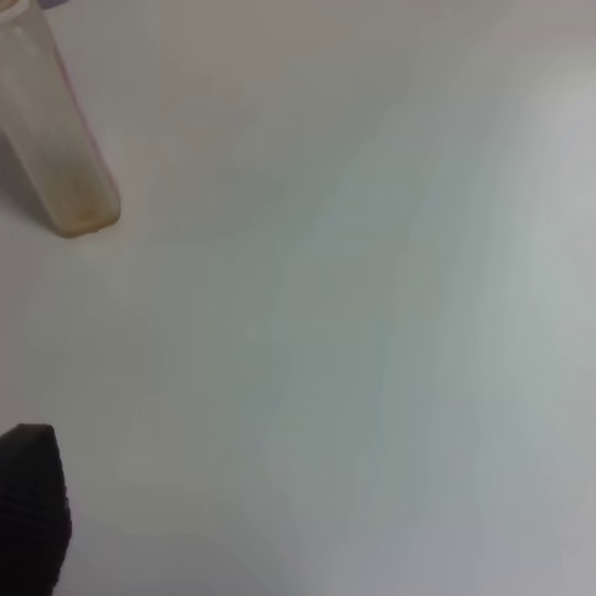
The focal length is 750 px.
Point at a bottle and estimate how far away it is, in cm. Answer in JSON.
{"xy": [13, 58], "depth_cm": 36.2}
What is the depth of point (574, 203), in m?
0.474
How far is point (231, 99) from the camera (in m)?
0.536
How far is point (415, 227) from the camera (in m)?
0.461
